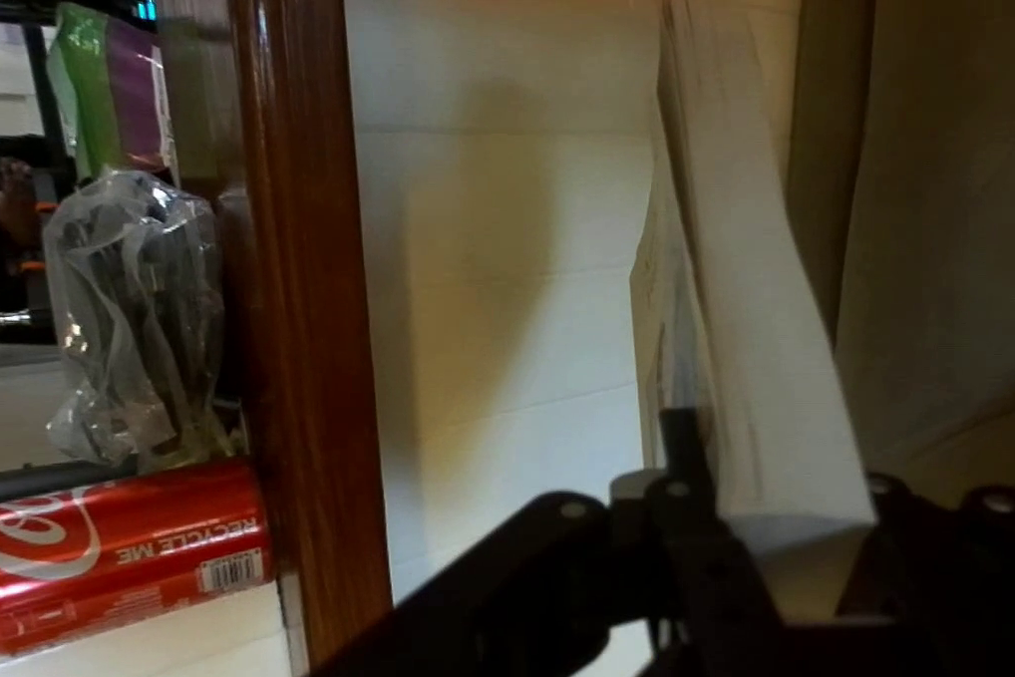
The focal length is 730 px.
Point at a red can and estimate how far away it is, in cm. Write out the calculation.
Pixel: (91, 556)
Endpoints: (96, 486), (123, 623)
Size in the image = √((123 - 96)² + (623 - 486)²) = 140 px
True size ≈ 6.1 cm
Distance from the camera = focal length · true size / size in the image = 730 · 6.1 / 140 = 31.8 cm
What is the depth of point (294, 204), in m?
0.293
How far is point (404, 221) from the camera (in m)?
0.387
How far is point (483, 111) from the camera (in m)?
0.399
